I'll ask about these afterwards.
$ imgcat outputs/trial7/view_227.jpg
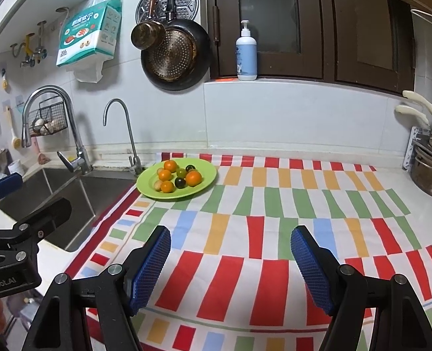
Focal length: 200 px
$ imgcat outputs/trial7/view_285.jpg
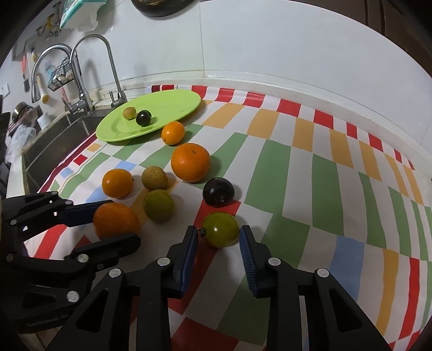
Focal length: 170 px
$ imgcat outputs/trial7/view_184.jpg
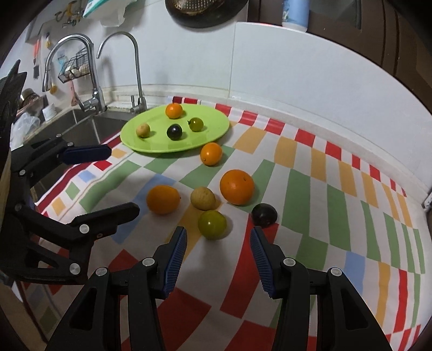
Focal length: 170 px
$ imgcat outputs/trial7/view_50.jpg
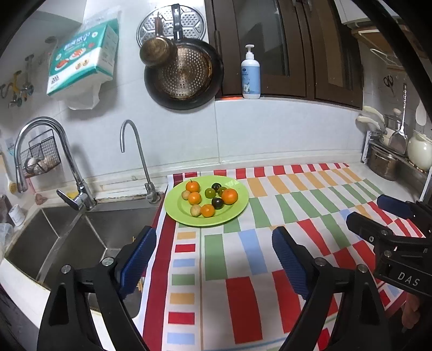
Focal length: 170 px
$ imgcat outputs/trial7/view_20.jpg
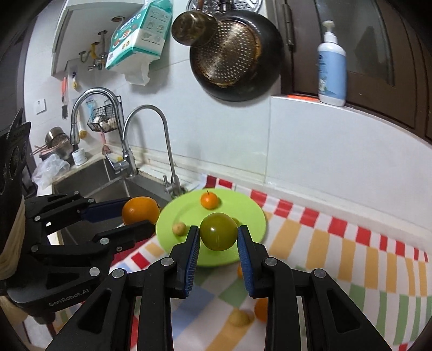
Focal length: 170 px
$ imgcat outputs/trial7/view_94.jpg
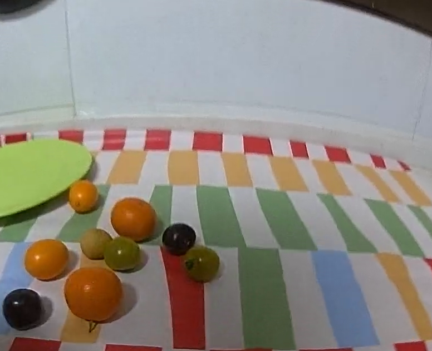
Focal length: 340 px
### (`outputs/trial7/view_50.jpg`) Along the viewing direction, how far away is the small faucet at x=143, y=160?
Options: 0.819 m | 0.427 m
0.427 m

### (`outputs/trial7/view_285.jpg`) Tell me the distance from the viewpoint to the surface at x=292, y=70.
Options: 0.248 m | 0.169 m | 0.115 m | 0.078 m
0.248 m

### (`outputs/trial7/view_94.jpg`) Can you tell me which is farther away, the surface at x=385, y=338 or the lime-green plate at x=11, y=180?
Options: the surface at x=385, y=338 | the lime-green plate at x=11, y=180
the lime-green plate at x=11, y=180

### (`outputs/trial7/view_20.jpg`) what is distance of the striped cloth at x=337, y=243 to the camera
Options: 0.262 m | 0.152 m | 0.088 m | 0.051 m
0.262 m

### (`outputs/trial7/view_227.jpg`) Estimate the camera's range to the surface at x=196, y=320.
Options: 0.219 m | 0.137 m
0.219 m

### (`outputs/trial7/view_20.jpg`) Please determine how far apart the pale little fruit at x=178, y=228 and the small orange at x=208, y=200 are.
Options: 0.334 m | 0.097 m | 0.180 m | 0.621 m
0.097 m

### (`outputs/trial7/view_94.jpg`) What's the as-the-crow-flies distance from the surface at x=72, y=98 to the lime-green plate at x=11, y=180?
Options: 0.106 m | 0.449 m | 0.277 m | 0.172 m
0.172 m

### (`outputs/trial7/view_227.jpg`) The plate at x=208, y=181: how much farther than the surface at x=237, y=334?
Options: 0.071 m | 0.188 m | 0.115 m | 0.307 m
0.307 m

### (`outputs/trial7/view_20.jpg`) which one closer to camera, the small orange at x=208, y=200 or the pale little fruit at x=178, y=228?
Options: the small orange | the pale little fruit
the pale little fruit

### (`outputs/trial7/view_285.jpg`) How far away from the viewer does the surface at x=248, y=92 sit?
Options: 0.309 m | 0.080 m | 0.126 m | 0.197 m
0.309 m

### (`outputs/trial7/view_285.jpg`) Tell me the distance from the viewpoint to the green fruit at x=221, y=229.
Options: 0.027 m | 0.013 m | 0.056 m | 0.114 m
0.114 m

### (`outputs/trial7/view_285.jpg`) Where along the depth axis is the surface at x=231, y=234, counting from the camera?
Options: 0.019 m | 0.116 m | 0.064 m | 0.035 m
0.116 m

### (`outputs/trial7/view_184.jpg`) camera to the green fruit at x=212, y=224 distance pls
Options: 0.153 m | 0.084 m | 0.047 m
0.153 m

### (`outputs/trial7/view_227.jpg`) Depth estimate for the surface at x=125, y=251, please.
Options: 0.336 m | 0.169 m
0.336 m

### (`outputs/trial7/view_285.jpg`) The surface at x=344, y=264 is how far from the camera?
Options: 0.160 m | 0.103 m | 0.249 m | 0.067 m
0.103 m

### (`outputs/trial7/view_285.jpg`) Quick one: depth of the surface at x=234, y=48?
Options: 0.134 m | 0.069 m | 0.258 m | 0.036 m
0.258 m

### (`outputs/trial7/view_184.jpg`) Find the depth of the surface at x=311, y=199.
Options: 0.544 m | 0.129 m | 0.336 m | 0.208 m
0.208 m

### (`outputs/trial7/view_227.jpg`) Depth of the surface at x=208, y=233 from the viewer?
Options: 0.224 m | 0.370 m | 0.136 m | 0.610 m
0.370 m

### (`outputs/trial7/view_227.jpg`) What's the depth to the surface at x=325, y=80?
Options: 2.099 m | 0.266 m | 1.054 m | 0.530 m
0.530 m

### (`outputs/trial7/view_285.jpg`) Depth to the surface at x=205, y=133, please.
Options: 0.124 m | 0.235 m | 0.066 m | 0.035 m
0.235 m

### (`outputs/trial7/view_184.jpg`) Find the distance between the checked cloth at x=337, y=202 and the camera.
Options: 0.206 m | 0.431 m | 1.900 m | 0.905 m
0.206 m

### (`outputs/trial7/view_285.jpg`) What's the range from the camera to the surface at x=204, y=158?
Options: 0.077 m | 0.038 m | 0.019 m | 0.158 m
0.158 m

